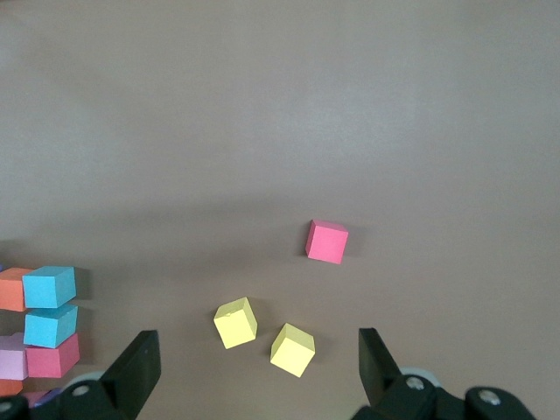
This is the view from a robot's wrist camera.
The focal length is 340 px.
Check whether the pinkish-red cube seen at (x=327, y=238) sits less than 60 cm away from the jaw tips. (Y/N)
Y
